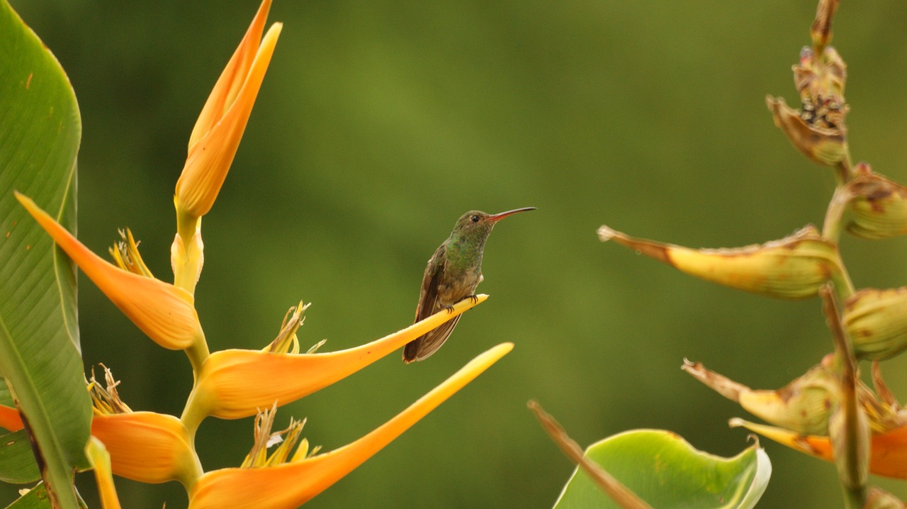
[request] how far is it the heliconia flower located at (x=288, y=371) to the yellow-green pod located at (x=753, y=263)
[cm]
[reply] 26.1 centimetres
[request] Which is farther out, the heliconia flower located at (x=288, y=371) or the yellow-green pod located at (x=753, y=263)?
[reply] the heliconia flower
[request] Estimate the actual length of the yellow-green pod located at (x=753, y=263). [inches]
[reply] 4.4 inches
